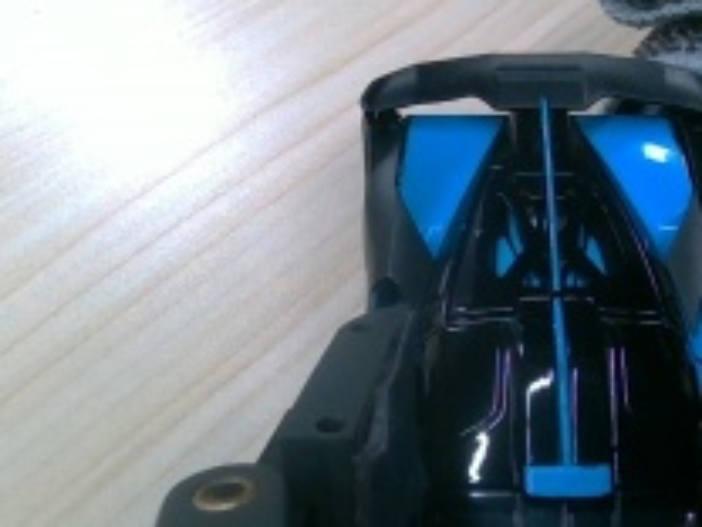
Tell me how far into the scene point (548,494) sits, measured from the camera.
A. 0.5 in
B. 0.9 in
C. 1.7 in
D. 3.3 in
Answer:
D.
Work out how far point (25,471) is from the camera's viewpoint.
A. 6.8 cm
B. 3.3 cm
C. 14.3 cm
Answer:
C.
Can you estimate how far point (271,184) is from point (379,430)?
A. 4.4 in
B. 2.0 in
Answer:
A.
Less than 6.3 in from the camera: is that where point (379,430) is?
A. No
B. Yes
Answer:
B.
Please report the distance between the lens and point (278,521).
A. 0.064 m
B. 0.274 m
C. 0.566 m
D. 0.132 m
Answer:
A.
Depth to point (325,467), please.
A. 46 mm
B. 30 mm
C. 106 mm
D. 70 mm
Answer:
D.
